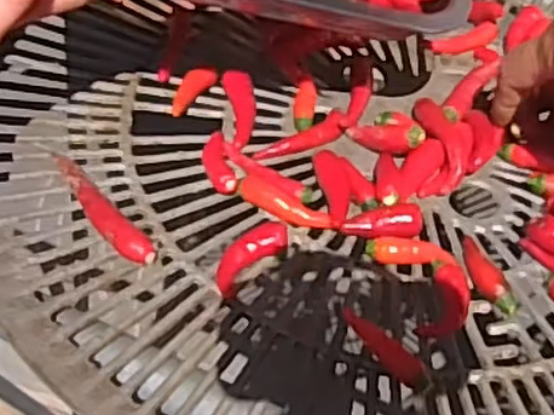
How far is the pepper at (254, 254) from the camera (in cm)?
35.1
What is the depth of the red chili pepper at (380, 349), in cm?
33.4
